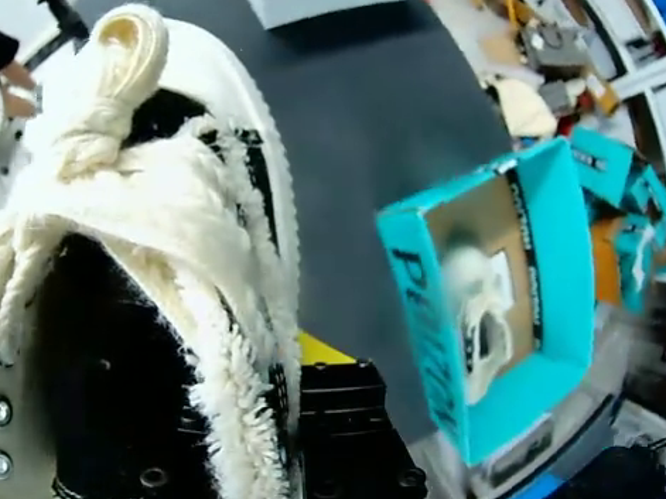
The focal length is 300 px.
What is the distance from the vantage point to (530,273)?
47.7 cm

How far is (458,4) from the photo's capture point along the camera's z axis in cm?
105.3

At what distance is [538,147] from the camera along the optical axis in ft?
1.032

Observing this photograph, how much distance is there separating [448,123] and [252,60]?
1.110 feet

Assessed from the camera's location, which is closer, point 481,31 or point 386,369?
point 386,369

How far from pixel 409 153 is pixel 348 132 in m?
0.100

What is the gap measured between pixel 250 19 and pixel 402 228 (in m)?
0.423

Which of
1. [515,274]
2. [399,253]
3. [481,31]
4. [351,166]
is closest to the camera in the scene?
[399,253]

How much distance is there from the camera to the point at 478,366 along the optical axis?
393 millimetres

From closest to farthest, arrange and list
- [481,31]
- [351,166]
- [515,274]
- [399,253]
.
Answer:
[399,253] → [351,166] → [515,274] → [481,31]

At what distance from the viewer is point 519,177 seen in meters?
0.438

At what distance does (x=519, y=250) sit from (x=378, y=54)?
42.3cm

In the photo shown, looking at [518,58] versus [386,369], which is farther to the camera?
[518,58]

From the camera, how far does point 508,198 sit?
1.524 feet

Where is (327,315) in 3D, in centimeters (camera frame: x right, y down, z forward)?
(-0.7, 9.8, 43.7)

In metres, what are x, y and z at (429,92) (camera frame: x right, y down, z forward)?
(0.172, -0.258, 0.440)

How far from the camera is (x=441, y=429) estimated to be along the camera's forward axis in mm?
420

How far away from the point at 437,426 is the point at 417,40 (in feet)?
2.238

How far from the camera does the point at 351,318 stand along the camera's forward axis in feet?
1.454

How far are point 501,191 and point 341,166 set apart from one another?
289 millimetres

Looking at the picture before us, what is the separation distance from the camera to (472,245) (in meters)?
0.461

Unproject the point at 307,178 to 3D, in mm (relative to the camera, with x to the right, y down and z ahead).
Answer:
(-35, -101, 419)

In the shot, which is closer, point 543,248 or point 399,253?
point 399,253
